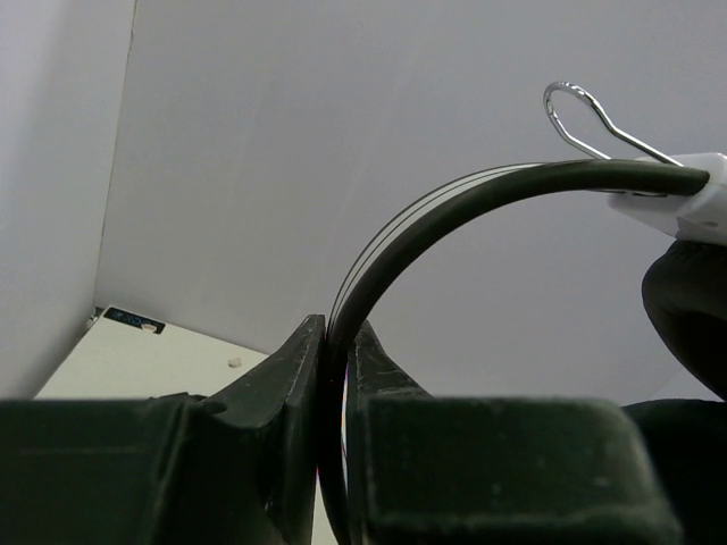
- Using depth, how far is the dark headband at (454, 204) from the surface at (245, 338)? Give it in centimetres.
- 86.3 cm
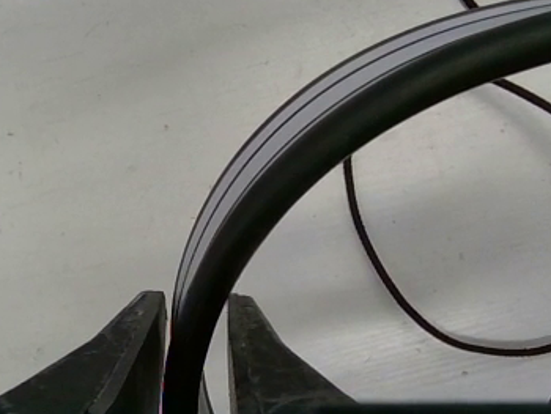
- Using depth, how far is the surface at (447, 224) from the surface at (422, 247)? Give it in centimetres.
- 1.9 cm
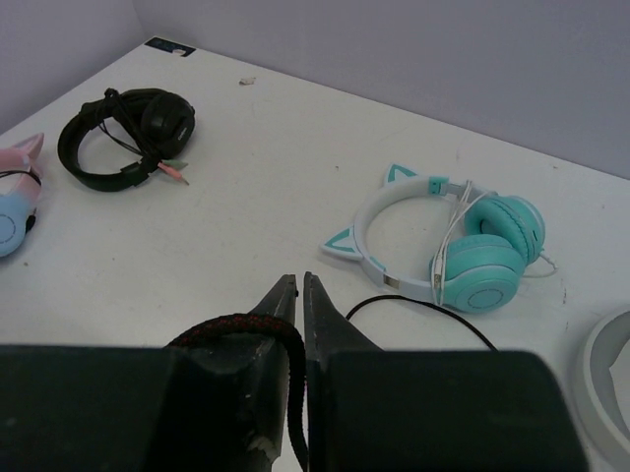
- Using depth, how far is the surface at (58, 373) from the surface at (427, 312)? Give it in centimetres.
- 41.1 cm
